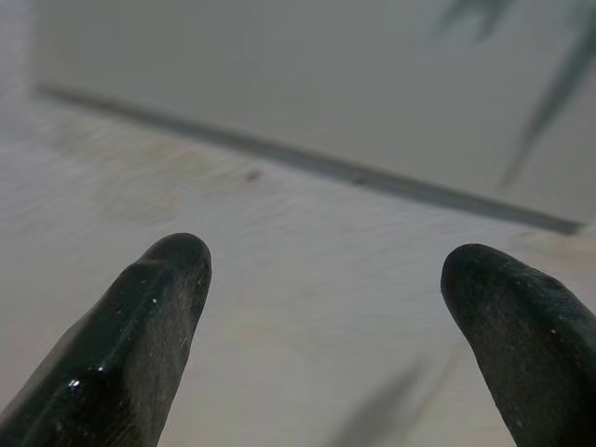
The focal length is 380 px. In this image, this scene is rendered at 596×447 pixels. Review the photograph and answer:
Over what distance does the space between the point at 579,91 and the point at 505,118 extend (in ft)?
0.123

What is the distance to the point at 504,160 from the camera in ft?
0.637

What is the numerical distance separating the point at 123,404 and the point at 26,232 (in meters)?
0.156

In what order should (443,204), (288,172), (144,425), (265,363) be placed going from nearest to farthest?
(144,425) → (288,172) → (443,204) → (265,363)

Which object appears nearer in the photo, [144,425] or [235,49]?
[144,425]

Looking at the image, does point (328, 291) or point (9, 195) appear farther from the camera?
point (328, 291)

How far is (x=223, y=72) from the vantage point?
152 mm

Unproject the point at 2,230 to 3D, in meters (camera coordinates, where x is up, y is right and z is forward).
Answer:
(-0.004, -0.137, 0.173)

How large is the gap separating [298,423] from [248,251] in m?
0.167

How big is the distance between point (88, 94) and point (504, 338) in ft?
0.532

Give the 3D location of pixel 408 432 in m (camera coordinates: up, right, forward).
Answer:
(-0.181, 0.092, 0.324)

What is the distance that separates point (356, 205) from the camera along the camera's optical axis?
0.644ft

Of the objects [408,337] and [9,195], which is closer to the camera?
[9,195]

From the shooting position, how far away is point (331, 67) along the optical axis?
6.17 inches

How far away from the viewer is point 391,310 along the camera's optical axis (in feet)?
0.795

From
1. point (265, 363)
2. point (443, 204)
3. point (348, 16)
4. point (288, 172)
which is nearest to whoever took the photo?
point (348, 16)

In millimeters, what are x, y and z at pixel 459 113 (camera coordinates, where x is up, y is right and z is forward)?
(51, 74, 176)

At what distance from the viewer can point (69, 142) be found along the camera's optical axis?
157 mm

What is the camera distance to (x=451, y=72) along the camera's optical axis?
0.165 metres

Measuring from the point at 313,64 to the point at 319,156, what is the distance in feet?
0.135

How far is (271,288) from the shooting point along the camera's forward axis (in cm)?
21.6

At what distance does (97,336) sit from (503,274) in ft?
0.256

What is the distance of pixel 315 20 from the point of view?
0.146 m
